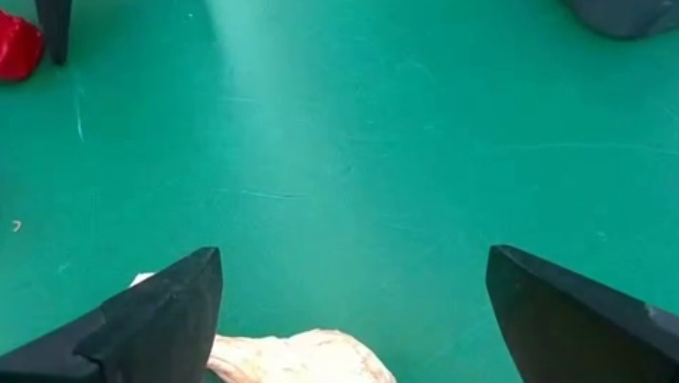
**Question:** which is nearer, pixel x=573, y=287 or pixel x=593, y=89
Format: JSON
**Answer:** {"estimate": "pixel x=573, y=287"}

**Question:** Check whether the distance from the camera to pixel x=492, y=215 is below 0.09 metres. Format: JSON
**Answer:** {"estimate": false}

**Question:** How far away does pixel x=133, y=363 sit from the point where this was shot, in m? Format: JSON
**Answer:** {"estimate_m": 0.062}

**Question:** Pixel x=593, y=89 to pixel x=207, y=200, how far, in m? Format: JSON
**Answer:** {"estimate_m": 0.191}

